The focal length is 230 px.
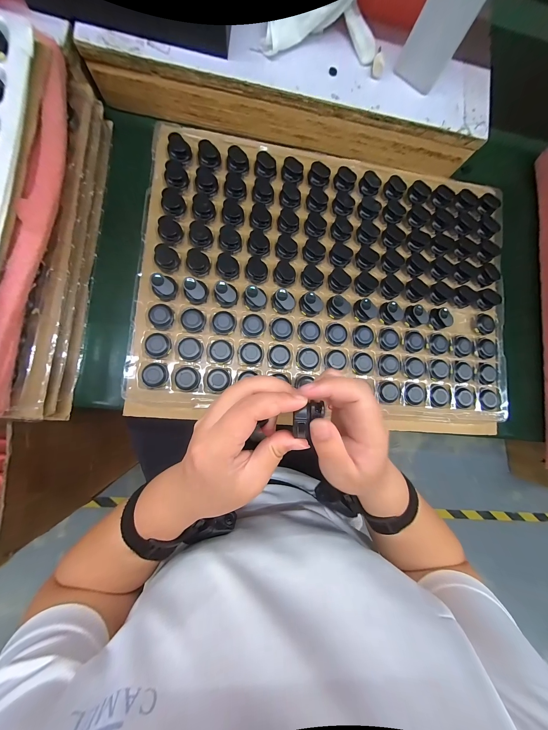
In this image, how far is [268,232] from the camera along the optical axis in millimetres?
313

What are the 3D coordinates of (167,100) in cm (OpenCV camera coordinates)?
(-13.3, -33.0, 29.0)

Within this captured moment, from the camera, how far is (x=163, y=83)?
270mm

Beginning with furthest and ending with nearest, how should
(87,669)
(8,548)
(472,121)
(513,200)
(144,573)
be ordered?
1. (513,200)
2. (8,548)
3. (472,121)
4. (144,573)
5. (87,669)

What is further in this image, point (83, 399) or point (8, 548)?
point (8, 548)

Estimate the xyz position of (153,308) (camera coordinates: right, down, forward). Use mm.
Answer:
(-147, -69, 283)

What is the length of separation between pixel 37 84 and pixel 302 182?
28.2 cm

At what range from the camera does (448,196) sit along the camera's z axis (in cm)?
34.2

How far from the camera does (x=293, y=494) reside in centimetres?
35.0

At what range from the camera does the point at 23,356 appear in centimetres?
23.2

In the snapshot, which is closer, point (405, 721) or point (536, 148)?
point (405, 721)

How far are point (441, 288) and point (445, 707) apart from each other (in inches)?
15.36

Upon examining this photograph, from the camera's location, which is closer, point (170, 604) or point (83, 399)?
point (170, 604)

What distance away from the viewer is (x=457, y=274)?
0.338 meters

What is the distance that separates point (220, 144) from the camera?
321 mm

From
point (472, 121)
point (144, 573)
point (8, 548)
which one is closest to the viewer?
point (144, 573)

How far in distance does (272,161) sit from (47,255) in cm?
28.6

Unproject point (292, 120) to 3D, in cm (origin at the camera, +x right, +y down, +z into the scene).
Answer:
(2.4, -31.5, 30.0)

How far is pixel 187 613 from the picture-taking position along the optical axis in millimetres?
180

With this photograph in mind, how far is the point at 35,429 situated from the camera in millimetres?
420

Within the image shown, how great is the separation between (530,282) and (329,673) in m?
0.562

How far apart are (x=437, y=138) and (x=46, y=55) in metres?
0.439

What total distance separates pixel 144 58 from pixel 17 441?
552 mm
